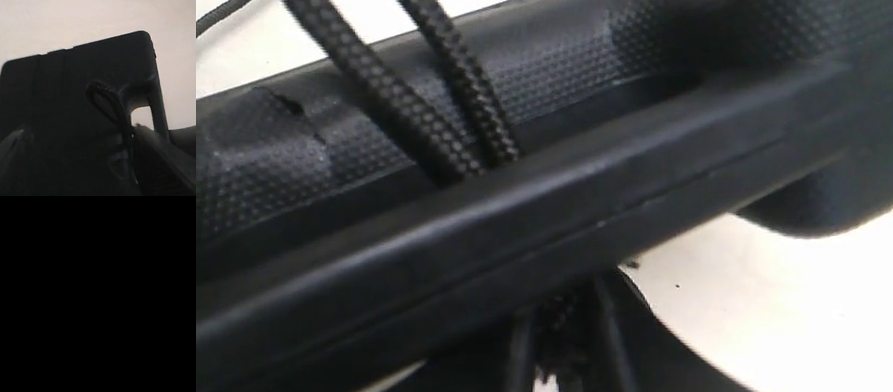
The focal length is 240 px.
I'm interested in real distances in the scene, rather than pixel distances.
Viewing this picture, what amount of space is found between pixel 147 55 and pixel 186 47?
51.1cm

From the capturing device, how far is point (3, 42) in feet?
1.324

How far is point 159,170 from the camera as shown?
9.0 centimetres

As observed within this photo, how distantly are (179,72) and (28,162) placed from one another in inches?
22.67

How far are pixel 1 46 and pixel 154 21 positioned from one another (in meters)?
0.451

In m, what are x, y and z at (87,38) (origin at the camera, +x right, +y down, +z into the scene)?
(-0.023, -0.127, 0.518)

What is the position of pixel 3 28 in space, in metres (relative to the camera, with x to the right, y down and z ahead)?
(-0.166, -0.123, 0.418)

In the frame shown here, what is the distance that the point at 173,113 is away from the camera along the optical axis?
544 millimetres

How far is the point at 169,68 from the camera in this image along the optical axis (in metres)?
0.617

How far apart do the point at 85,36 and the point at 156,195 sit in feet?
1.499

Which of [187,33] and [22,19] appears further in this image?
[187,33]

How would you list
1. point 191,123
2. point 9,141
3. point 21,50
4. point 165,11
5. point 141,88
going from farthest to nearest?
point 165,11 > point 191,123 > point 21,50 > point 141,88 > point 9,141

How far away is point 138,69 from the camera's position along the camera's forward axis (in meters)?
0.244

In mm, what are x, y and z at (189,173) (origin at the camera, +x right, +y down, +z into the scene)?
(27, 22, 76)

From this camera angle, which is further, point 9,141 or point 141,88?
point 141,88

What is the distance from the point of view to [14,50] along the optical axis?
405 millimetres

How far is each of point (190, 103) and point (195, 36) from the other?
0.282 meters

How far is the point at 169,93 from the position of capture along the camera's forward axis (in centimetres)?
57.1

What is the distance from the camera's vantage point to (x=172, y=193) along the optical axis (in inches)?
3.11

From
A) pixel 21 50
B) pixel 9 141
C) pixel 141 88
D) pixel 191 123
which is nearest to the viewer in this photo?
pixel 9 141

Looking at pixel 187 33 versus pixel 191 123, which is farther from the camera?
pixel 187 33

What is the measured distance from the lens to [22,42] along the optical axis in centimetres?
42.4

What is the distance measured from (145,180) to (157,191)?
1.4 cm
